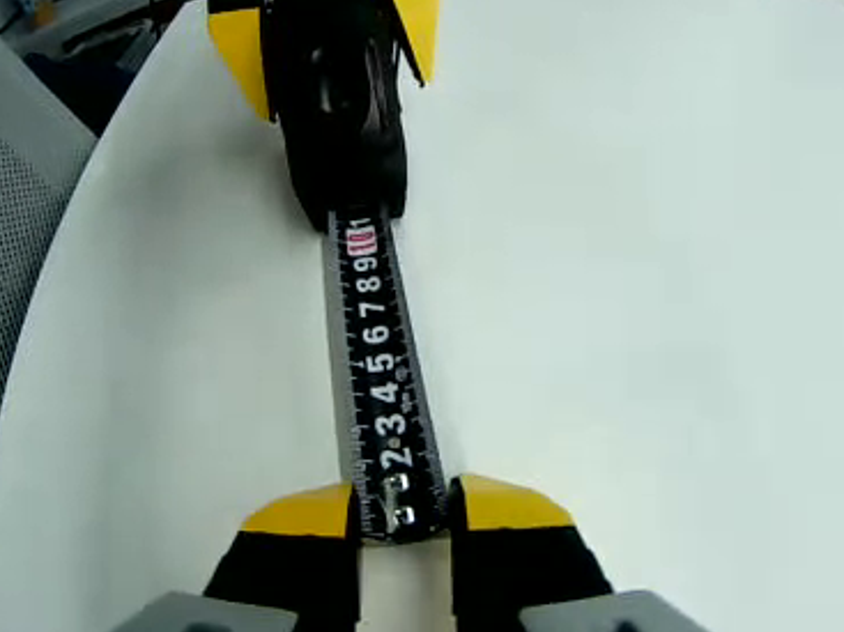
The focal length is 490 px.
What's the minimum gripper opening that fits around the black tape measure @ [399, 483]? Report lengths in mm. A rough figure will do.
22 millimeters

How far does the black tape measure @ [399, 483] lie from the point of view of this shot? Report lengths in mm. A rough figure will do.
111 millimeters

